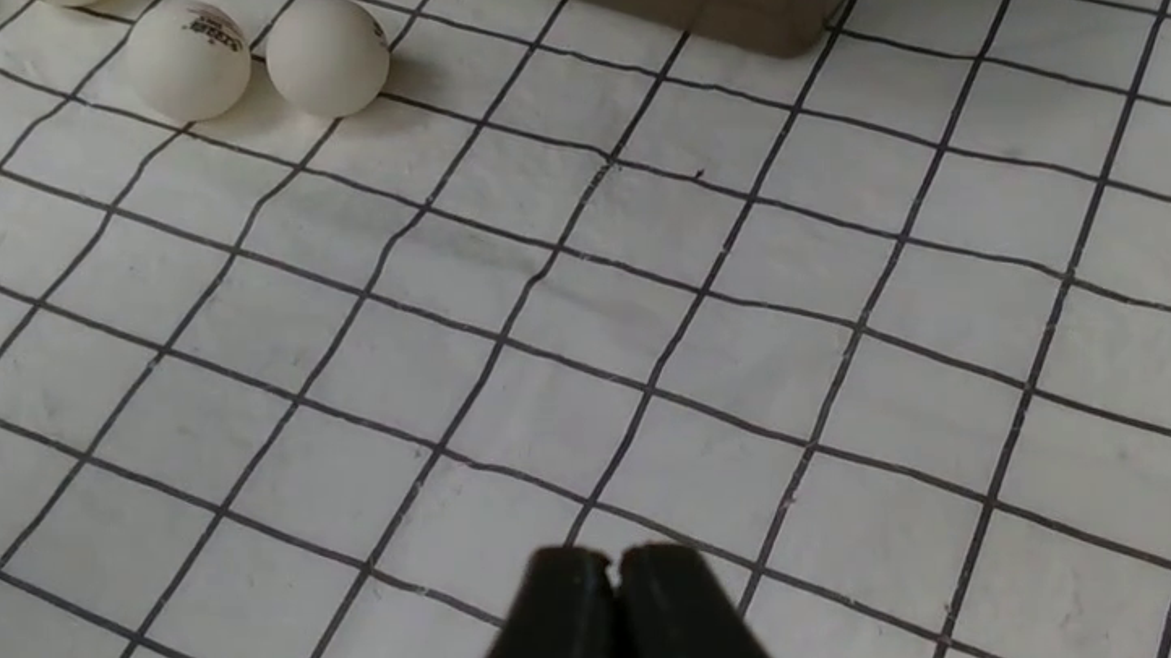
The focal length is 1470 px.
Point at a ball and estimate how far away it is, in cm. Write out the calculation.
Pixel: (326, 44)
Edge pixels: (279, 19), (377, 93)
Apparent size = sqrt((377 - 279)^2 + (93 - 19)^2) = 123 px
Actual size: about 4.1 cm
Depth = focal length * actual size / apparent size = 1470 * 4.1 / 123 = 49.0 cm
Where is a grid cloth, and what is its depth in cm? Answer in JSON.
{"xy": [59, 422], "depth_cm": 44.4}
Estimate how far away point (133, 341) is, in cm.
46.0
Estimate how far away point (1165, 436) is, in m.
0.395
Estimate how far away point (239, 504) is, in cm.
41.8
